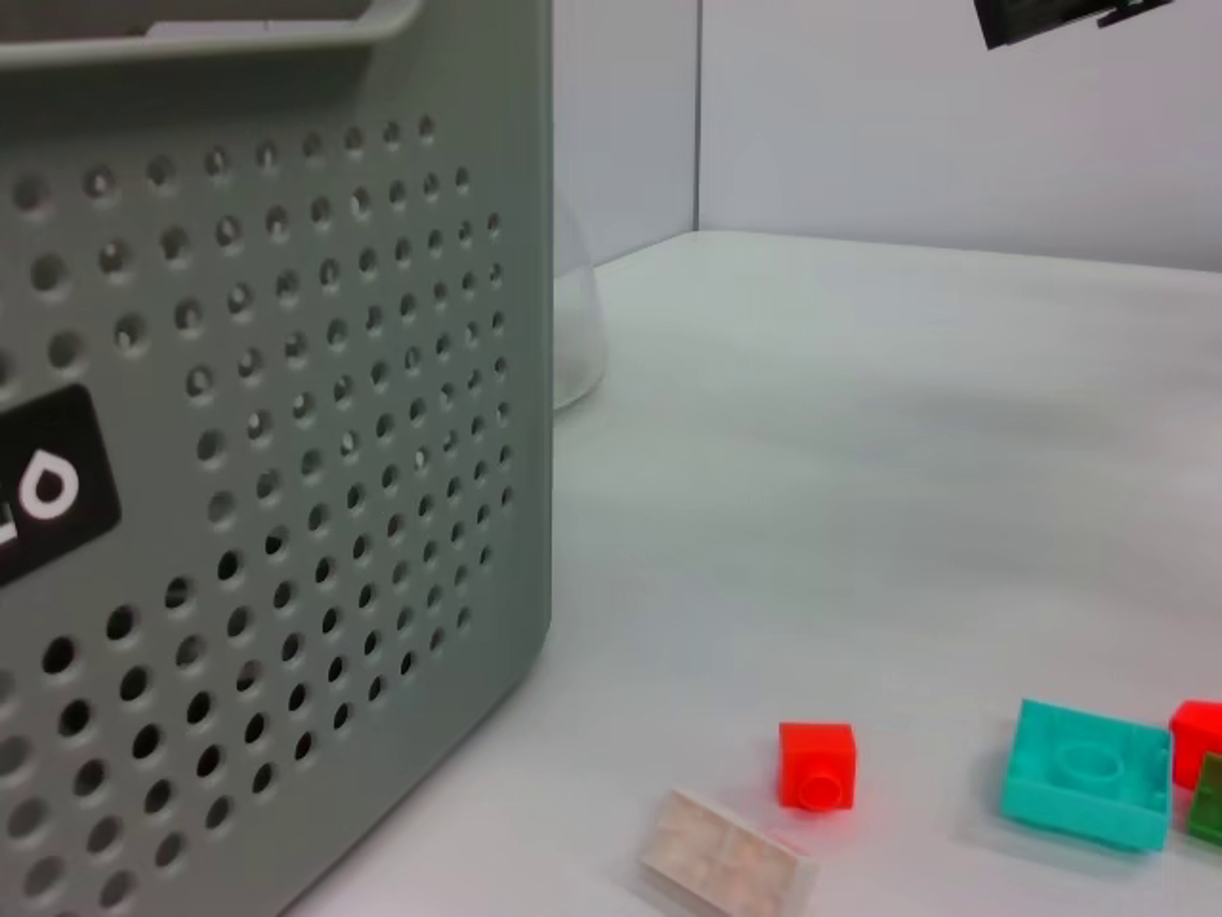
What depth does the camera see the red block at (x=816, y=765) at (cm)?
24.8 centimetres
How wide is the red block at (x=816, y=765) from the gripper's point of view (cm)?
1.6 centimetres
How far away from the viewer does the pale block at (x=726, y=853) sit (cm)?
22.5 centimetres
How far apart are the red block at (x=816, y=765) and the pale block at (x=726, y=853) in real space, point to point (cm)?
3.4 centimetres
